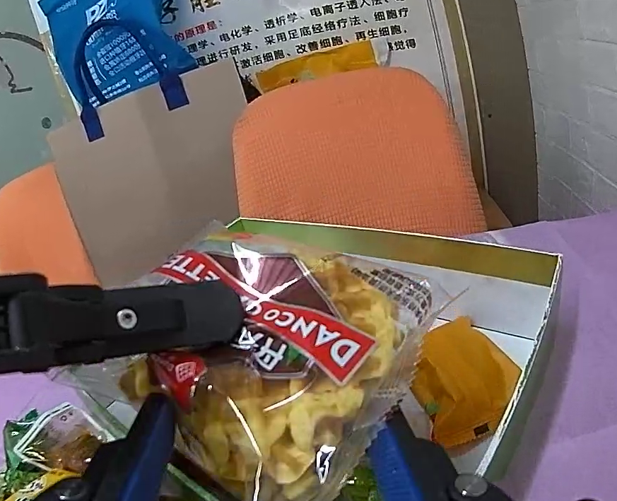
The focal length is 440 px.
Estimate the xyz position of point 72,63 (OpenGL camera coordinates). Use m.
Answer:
(-0.474, 0.403, -0.745)

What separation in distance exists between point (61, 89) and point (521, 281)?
42.22 inches

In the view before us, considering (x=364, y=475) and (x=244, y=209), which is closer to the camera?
(x=364, y=475)

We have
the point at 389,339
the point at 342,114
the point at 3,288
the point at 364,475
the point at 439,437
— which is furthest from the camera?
the point at 342,114

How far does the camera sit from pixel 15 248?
861 millimetres

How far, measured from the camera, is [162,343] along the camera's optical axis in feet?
0.328

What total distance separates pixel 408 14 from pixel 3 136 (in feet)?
3.713

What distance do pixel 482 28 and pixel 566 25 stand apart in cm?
24.5

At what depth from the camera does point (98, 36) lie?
0.731 metres

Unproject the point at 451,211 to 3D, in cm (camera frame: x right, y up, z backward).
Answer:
(20.9, 5.9, -60.8)

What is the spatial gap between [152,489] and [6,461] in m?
0.246

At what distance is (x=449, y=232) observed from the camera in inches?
24.03

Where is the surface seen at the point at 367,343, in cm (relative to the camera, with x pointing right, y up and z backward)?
(1.6, -2.4, -11.0)

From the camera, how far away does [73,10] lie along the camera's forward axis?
2.418ft

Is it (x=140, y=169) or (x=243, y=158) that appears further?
(x=140, y=169)

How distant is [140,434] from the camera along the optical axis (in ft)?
0.301

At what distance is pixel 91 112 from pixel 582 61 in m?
0.863

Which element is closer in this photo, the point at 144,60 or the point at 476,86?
the point at 144,60

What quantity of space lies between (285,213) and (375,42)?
473 mm

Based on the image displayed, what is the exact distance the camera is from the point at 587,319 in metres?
0.254

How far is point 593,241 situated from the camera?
32.9 cm

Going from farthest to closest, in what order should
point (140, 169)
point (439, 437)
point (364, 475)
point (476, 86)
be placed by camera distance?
point (476, 86) > point (140, 169) > point (439, 437) > point (364, 475)

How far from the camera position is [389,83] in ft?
1.994
